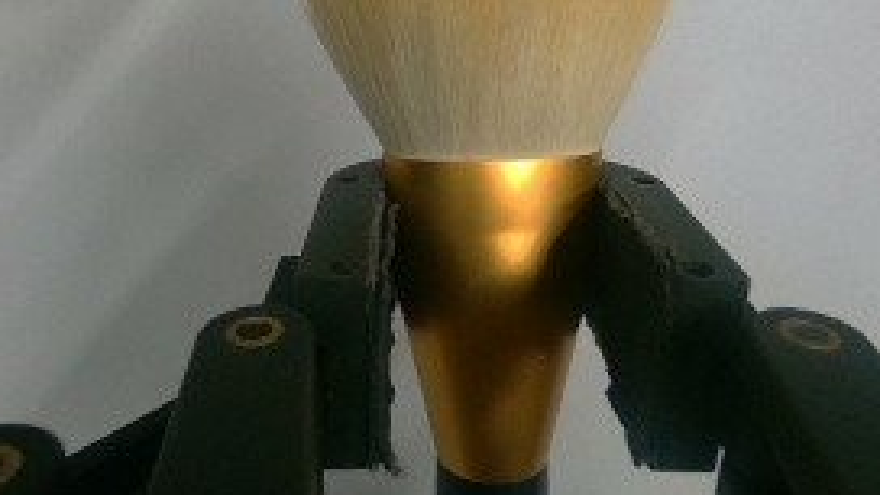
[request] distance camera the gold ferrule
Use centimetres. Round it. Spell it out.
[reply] eight centimetres
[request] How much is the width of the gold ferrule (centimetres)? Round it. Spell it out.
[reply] two centimetres
